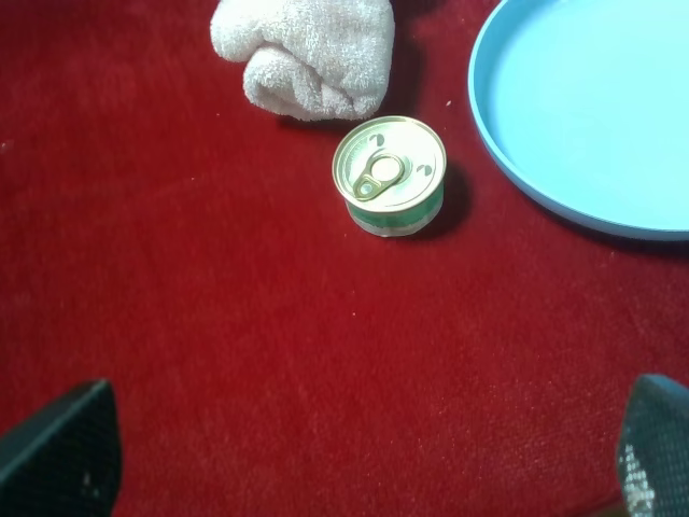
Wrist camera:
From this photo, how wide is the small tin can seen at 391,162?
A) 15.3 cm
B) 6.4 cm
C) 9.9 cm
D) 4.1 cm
B
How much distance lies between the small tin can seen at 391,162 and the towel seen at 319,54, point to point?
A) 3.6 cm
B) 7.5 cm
B
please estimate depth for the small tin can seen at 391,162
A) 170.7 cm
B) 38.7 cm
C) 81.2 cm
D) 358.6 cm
B
